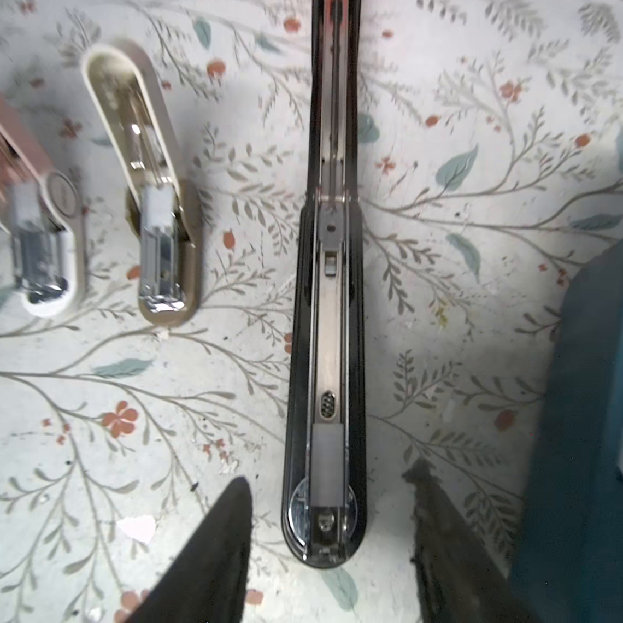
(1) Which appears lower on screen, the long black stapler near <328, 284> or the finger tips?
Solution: In the picture, the finger tips appear lower than the long black stapler near <328, 284>.
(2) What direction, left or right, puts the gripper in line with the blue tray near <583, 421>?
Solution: Right, that's it.
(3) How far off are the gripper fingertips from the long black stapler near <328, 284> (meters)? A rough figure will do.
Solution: Something like 0.08 m.
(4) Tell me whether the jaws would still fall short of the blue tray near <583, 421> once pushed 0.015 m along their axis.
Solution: yes
